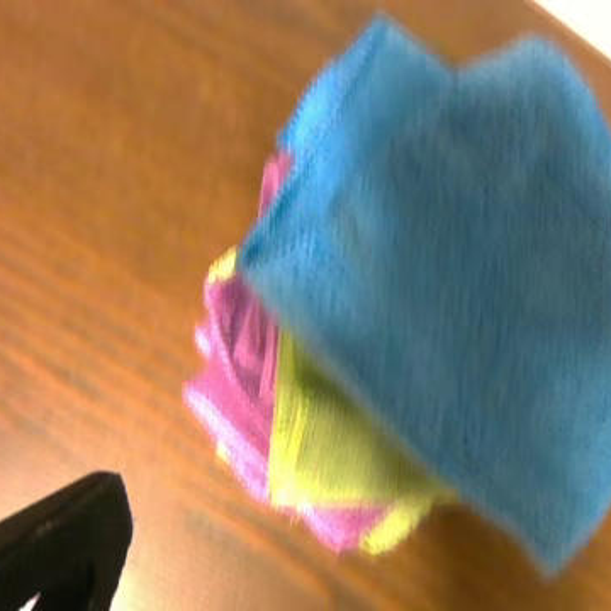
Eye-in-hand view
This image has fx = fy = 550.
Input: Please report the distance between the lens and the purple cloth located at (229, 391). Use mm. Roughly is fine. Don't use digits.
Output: Two hundred twelve millimetres.
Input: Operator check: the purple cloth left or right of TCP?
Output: Left.
